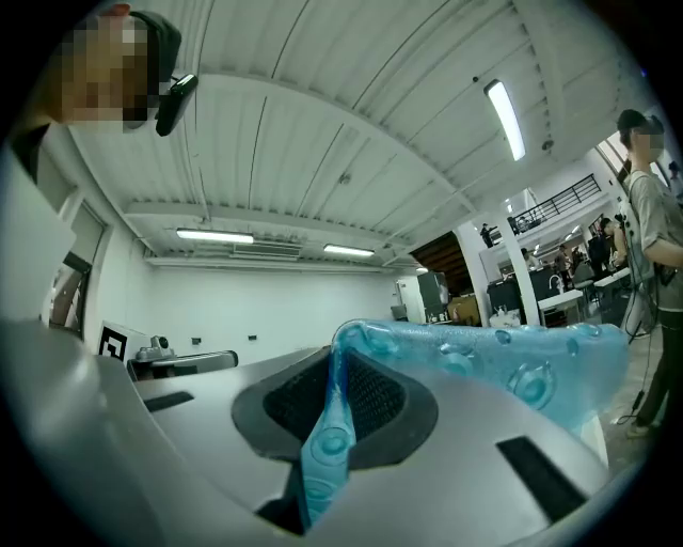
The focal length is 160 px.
Prompt: Which lies at a shorter distance from the camera: the spot at pixel (215, 323) or the spot at pixel (221, 217)?
A. the spot at pixel (215, 323) B. the spot at pixel (221, 217)
Response: B

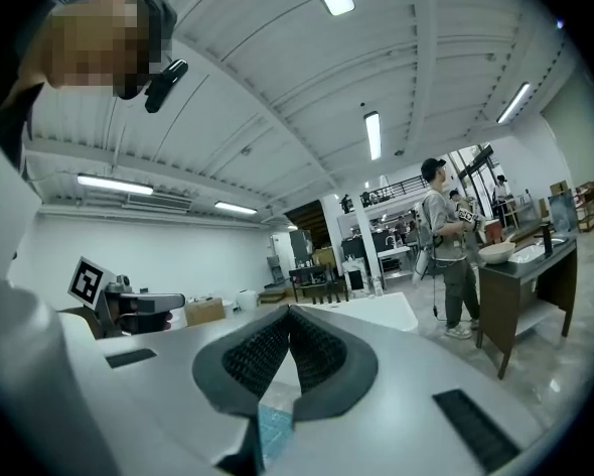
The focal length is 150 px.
Prompt: Which lies at a shorter distance from the camera: the spot at pixel (395, 295) or the spot at pixel (383, 172)?
A. the spot at pixel (383, 172) B. the spot at pixel (395, 295)
Response: B

